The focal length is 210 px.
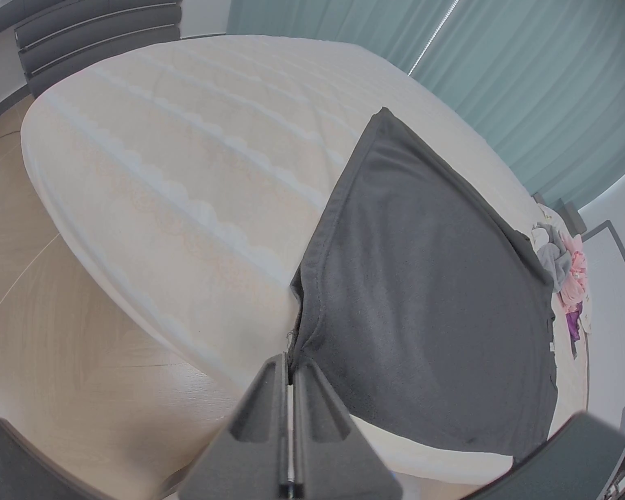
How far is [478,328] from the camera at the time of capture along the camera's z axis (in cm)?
19.9

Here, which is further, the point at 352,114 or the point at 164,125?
the point at 352,114

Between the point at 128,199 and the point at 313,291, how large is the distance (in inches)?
5.98

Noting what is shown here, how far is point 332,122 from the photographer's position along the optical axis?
26.1 cm

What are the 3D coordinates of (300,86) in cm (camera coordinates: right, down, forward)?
(-1.4, -26.7, 29.3)

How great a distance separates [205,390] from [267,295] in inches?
18.03

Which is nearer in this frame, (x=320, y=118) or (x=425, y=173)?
(x=320, y=118)

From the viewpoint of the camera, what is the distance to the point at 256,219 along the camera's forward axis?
15.2 cm

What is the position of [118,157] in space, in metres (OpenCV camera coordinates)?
(-0.162, -0.080, 0.125)

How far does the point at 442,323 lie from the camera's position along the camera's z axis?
178 millimetres

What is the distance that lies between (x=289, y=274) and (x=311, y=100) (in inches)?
10.91

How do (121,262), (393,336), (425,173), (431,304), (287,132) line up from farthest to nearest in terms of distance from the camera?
(425,173) → (287,132) → (431,304) → (393,336) → (121,262)

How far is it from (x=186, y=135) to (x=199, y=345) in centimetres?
18.0

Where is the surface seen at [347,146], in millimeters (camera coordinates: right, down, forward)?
(45, -128, 245)

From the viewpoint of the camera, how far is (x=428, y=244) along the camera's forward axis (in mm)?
217

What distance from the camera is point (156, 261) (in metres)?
0.115

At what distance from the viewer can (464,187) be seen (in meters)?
0.317

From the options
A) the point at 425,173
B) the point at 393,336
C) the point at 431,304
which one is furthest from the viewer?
the point at 425,173

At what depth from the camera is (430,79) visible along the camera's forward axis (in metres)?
1.064

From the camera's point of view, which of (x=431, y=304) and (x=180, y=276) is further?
(x=431, y=304)

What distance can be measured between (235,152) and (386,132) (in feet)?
0.795

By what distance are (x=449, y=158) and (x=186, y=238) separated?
1.647 feet

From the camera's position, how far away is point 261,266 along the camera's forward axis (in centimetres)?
13.9
